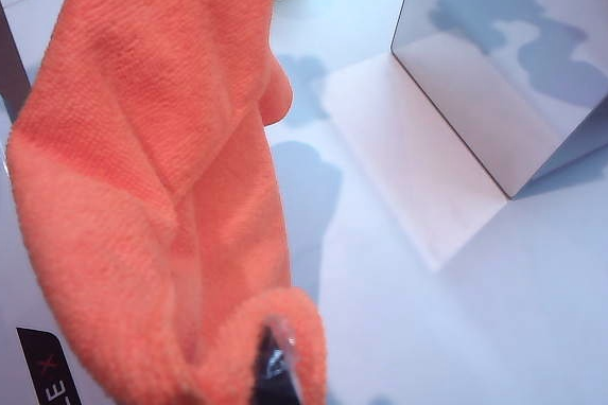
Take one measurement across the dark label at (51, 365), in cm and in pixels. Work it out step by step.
Real size ≈ 2.8 cm
Endpoints: (30, 372), (66, 361)
Size in the image = √((66 - 30)² + (372 - 361)²) = 38 px
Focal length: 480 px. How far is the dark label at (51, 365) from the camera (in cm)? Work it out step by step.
Distance = focal length × real size / size in the image = 480 × 2.8 / 38 = 35.4 cm
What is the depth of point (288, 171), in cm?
45.0
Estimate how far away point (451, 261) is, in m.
0.401
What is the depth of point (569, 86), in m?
0.321
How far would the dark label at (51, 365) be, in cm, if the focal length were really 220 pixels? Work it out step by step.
Distance = focal length × real size / size in the image = 220 × 2.8 / 38 = 16.2 cm
